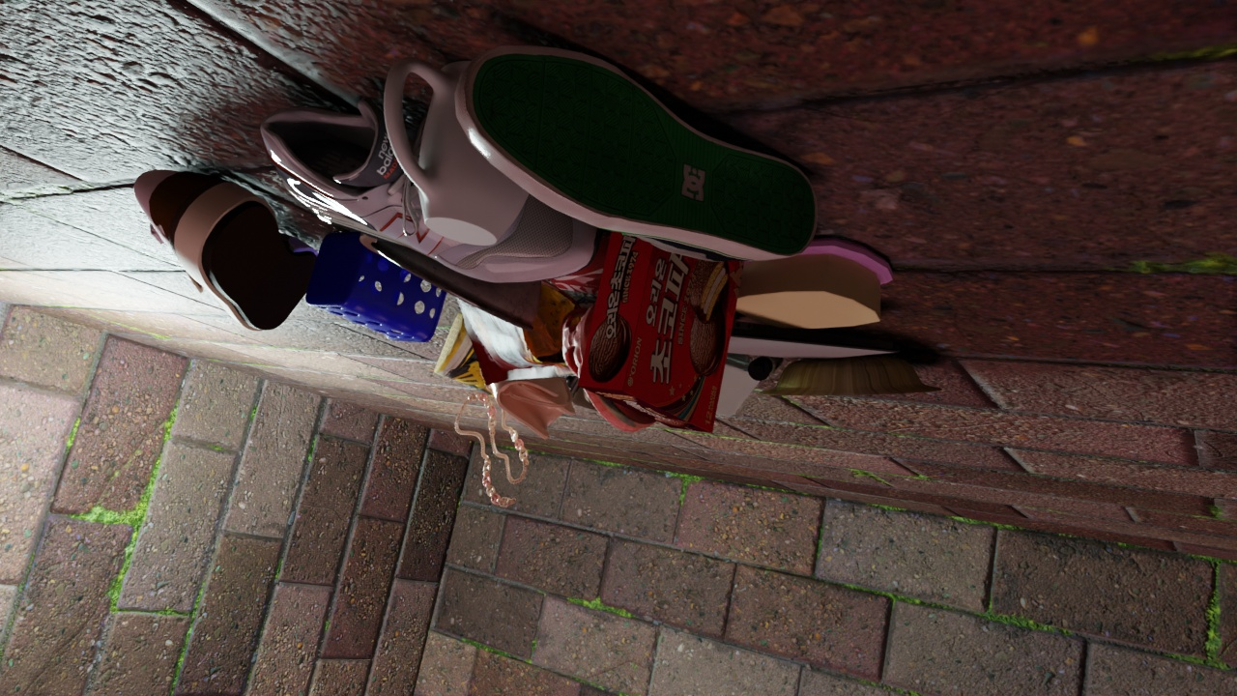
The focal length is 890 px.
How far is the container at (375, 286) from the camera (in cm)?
93.7
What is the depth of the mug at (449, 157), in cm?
51.0
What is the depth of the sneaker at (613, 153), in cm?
51.5
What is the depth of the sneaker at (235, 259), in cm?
91.2
